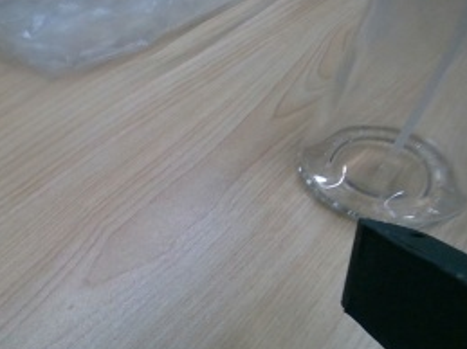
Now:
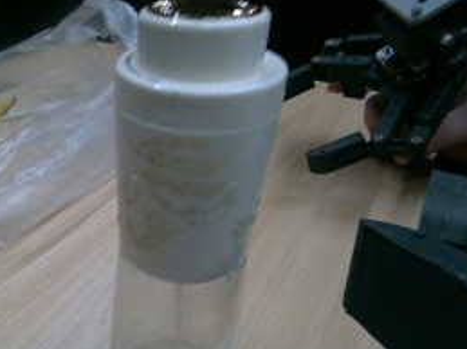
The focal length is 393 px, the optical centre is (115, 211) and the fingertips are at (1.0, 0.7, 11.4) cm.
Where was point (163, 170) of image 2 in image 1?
out of view
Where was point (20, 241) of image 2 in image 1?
[162, 47]
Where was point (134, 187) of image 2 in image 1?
out of view
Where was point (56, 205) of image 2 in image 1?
[201, 12]
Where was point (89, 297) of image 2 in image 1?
[255, 95]
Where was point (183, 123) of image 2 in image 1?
out of view
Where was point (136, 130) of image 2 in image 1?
out of view
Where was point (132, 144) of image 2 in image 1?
out of view
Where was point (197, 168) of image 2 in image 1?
out of view
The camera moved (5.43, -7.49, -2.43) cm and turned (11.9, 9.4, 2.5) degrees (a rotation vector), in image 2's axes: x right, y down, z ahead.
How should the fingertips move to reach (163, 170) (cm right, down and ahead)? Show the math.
Match in image 1: out of view, so can't triangulate
Depth ≈ 9.9 cm
Right of the camera = (x - centre x) · depth / focal length = (163 - 115) · 9.9 / 393 = 1.2 cm
Down from the camera = (y - centre y) · depth / focal length = (170 - 211) · 9.9 / 393 = -1.0 cm
From the fingertips = (right, down, depth) - fingertips = (1.2, -1.0, 9.9) - (1.0, 0.7, 11.4) = (0.2, -1.7, -1.5) cm
Would closing now pinch that exact spot? no
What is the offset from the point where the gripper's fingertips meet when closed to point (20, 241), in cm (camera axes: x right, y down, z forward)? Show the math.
Match in image 1: (162, 47)
Lens distortion: small
With the camera's turn undone = (162, 47) rotated by (-11.9, -9.4, -2.5) degrees = (91, 137)
Parallax in y = 137 - 241 = -104 px
Pixels from centre = 137 - 211 = -74 px
Depth = (focal length · move down - pixels from centre · move ahead) / parallax = (393 · (-7.49) - (-74) · (-2.43)) / (-104) = (-2943.57 - 179.82) / (-104) = -3123.39 / (-104) = 30.0 cm
Right of the camera = (x - centre x) · depth / focal length = (20 - 115) · 30.0 / 393 = -7.3 cm
Down from the camera = (y - centre y) · depth / focal length = (241 - 211) · 30.0 / 393 = 2.3 cm
From the fingertips = (right, down, depth) - fingertips = (-7.3, 2.3, 30.0) - (1.0, 0.7, 11.4) = (-8.3, 1.6, 18.6) cm
Would closing now pinch that exact spot? no
